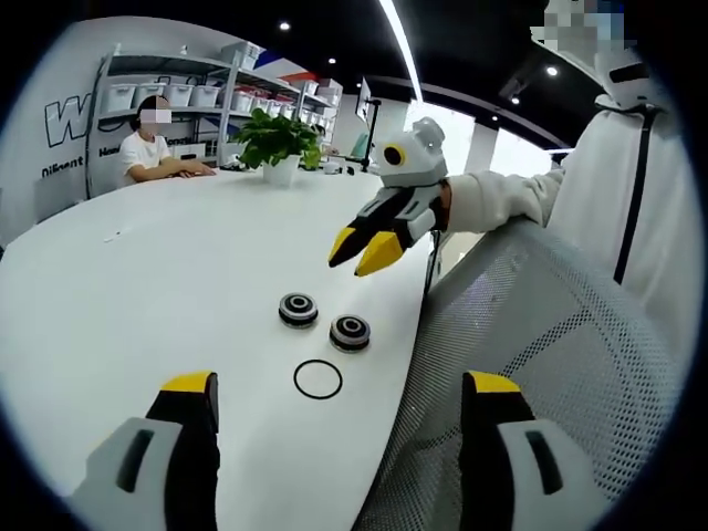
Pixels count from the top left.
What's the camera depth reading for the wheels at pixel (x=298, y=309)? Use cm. 24.7 cm
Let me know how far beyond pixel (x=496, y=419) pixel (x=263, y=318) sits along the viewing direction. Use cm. 18.6 cm
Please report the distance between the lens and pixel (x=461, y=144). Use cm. 446.0 cm
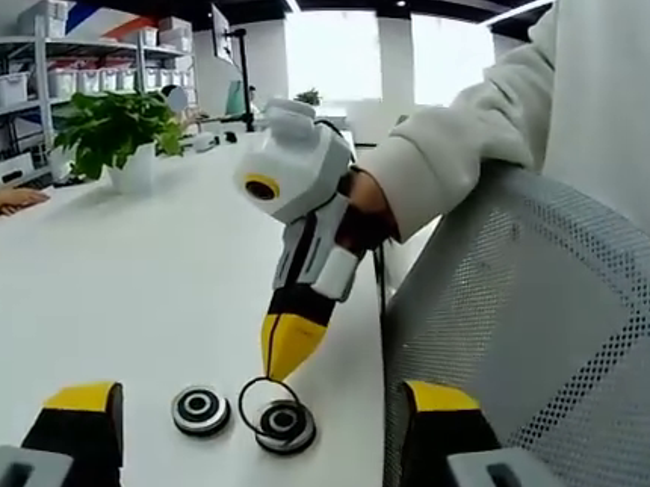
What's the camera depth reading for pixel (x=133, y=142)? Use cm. 66.3 cm
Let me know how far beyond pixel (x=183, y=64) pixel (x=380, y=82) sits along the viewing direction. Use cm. 112.1 cm
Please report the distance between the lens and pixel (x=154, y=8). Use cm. 327.7 cm
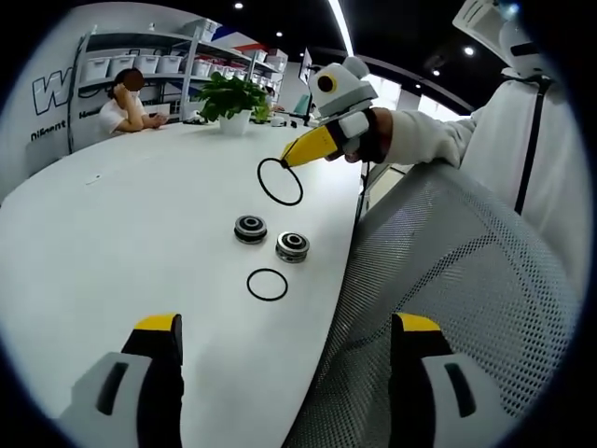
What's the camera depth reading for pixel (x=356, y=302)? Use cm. 21.9 cm
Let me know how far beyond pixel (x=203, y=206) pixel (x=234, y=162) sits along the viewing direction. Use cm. 19.6 cm
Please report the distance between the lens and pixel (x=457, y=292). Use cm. 11.4 cm
